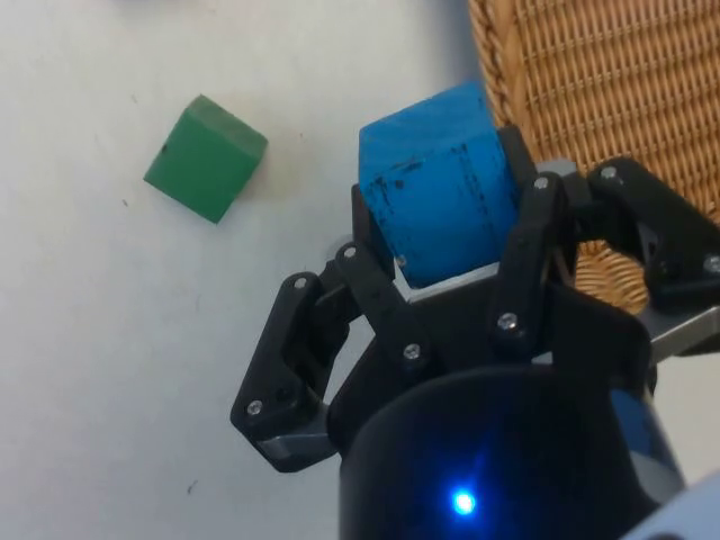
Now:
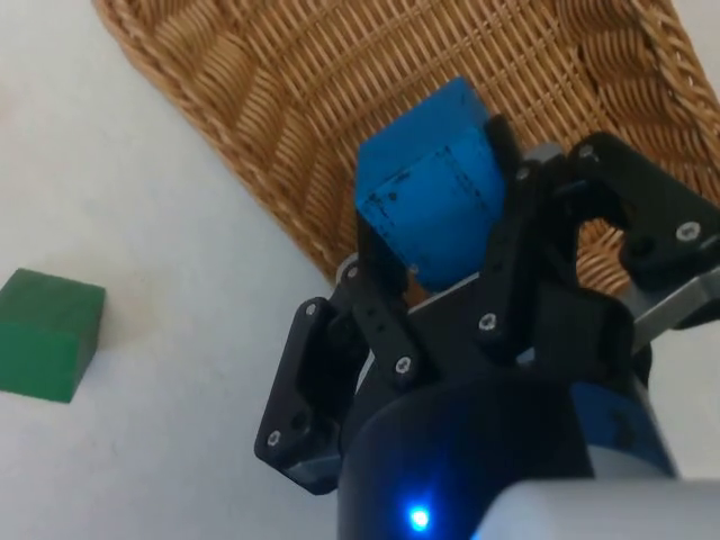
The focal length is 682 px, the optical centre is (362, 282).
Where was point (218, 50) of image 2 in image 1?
out of view
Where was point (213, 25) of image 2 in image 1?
out of view
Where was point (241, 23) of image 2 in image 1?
out of view
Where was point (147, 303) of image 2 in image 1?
[298, 166]
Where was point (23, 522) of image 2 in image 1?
[67, 357]
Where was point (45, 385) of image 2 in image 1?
[205, 199]
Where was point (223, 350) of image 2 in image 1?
[342, 234]
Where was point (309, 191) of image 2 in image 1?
[515, 91]
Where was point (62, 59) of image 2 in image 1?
out of view
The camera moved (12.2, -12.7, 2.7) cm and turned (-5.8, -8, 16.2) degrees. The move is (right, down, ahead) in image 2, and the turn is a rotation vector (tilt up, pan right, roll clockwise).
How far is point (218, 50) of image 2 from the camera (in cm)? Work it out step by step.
Same point in image 1: out of view, so can't triangulate
Depth by eye ≈ 30.9 cm
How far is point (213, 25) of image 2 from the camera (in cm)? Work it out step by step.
Same point in image 1: out of view, so can't triangulate
Depth by eye ≈ 31.3 cm
